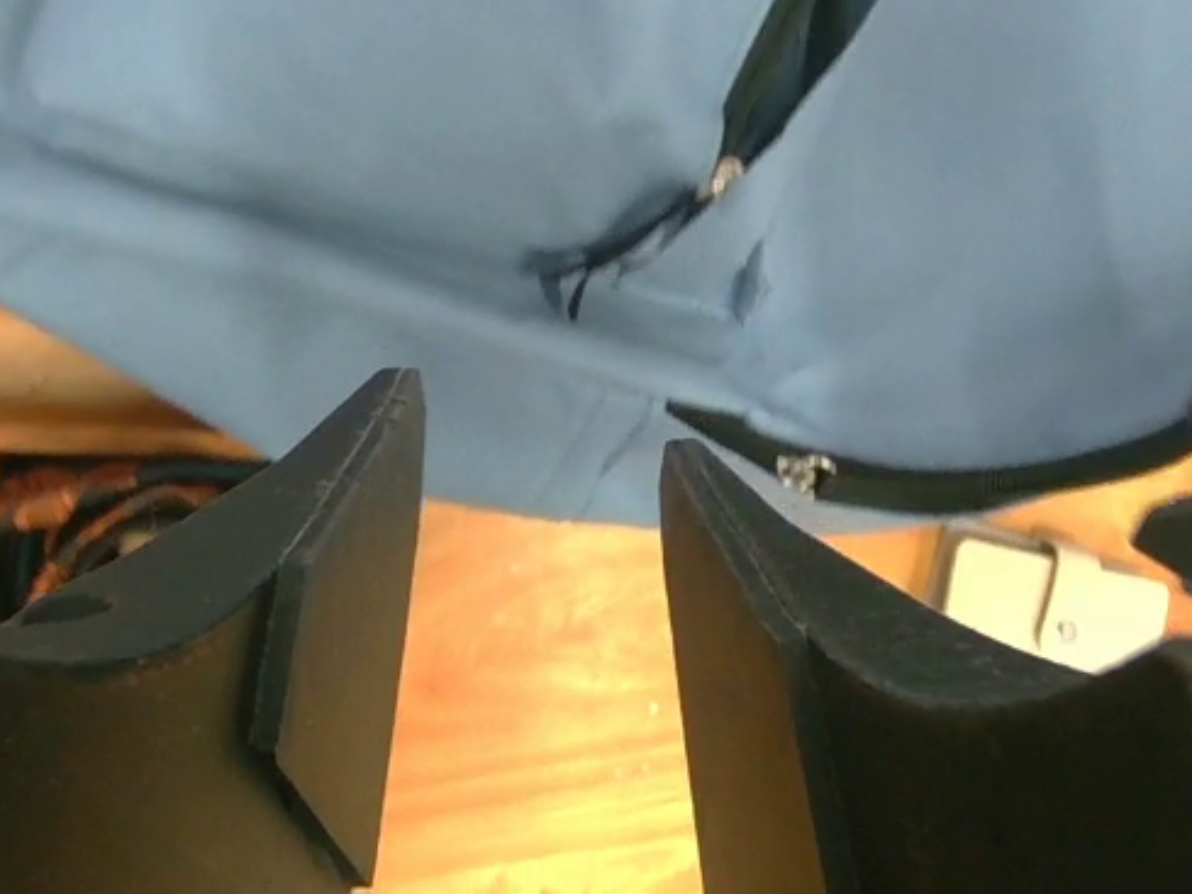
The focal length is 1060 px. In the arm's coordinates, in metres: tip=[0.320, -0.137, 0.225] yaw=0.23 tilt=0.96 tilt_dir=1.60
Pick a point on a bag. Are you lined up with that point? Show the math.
Bag: at (720, 198)
Going straight down, the gripper lands at: (365, 406)
Error right in the image ≈ 0.072 m
Error up in the image ≈ 0.056 m
Image right, in the arm's axes = (cos(yaw), sin(yaw)) = (cos(0.23), sin(0.23)) = (0.974, 0.228)
Image up, in the arm's axes = (-sin(yaw), cos(yaw)) = (-0.228, 0.974)
Move = error right * image right + error up * image up = 0.072 * (0.974, 0.228) + 0.056 * (-0.228, 0.974) = (0.057, 0.071) m
Target = tip + move = (0.320, -0.137) + (0.057, 0.071) = (0.377, -0.066) m
Length of the move = sqrt(0.057^2 + 0.071^2) = 0.091 m
Lined up (within 0.02 m)? 0.091 >= 0.02, so no
